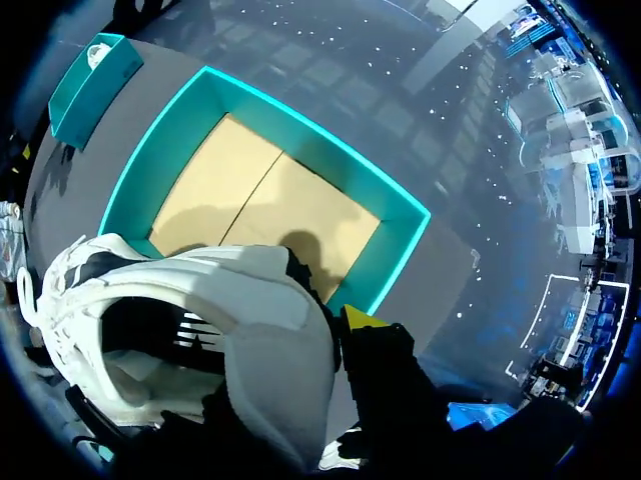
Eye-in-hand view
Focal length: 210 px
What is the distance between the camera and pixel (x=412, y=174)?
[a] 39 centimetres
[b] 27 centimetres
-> a
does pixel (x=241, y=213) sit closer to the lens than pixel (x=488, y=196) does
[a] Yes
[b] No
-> a
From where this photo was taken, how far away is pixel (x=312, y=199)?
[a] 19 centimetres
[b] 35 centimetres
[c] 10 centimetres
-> b
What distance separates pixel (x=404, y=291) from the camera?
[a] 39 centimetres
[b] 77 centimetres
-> a
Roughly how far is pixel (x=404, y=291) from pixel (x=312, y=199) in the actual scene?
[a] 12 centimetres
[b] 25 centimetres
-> b
